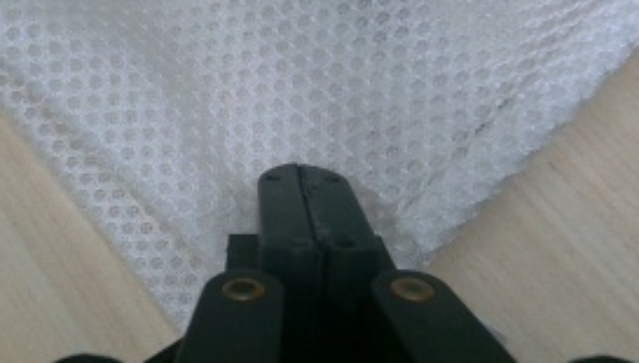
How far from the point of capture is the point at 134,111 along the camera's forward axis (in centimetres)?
9.6

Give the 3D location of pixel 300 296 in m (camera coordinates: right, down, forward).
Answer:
(-0.003, 0.016, 0.071)

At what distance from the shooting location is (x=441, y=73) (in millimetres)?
102

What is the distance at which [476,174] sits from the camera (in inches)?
3.96

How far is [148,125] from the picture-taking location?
9.6 centimetres

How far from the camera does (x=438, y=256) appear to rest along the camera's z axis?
10.3 centimetres

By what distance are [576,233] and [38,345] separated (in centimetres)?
12.2

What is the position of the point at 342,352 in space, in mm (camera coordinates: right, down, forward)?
(3, 24, 74)

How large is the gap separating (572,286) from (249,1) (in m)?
0.090

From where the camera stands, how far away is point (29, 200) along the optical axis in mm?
113

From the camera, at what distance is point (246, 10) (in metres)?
0.102

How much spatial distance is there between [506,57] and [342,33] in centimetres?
3.2

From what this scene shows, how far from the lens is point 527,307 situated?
0.375 feet

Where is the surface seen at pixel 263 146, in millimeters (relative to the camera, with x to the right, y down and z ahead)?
(-11, -7, 100)

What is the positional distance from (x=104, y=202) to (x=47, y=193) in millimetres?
26

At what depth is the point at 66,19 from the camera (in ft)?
0.352

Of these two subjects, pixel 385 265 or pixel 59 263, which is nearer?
pixel 385 265

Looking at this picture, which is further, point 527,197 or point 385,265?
point 527,197

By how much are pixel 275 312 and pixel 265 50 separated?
59 mm

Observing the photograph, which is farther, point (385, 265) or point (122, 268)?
point (122, 268)

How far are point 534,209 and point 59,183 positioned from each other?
107 millimetres
